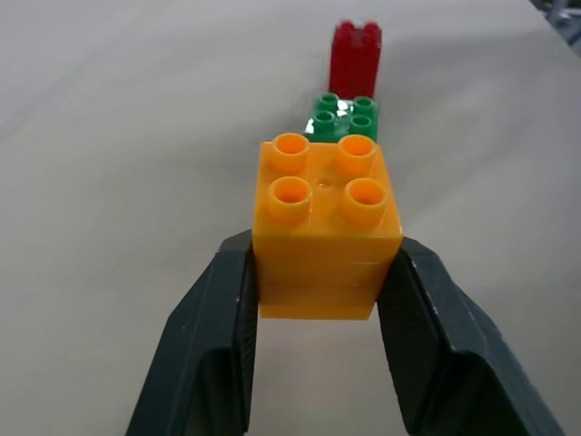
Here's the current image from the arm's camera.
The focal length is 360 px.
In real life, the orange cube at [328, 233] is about 4.5 cm long.
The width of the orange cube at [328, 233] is 3.2 cm.
